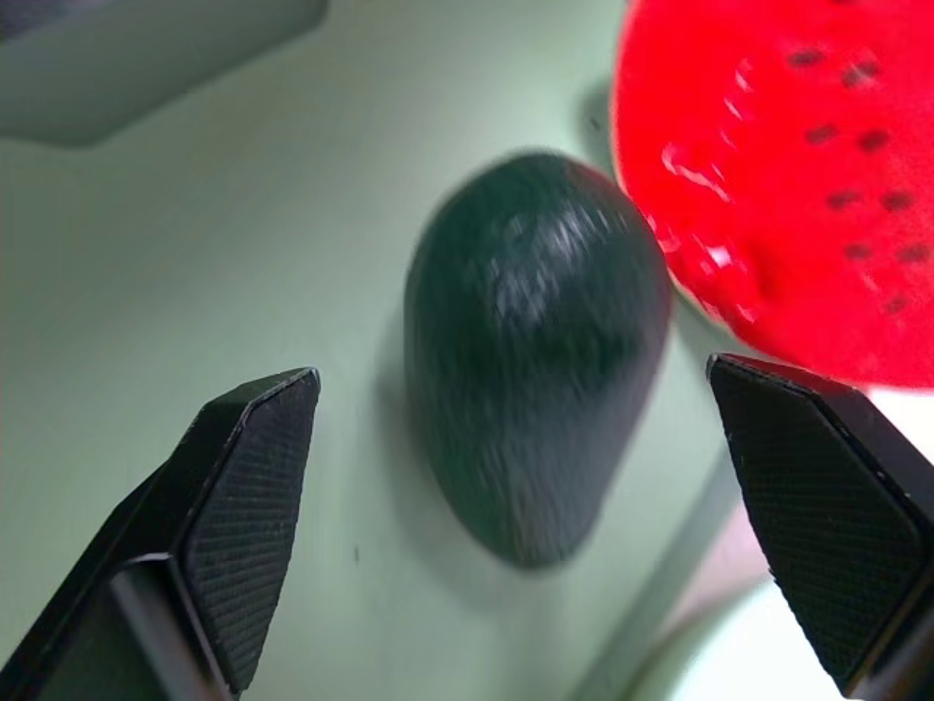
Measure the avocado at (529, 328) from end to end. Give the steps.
Physical size ≈ 7.1 cm
Endpoints: (453, 510), (596, 171)
Size in pixels = √((596 − 453)² + (510 − 171)²) = 368 px
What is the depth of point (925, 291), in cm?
14.5
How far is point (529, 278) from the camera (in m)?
0.095
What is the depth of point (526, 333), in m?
0.095
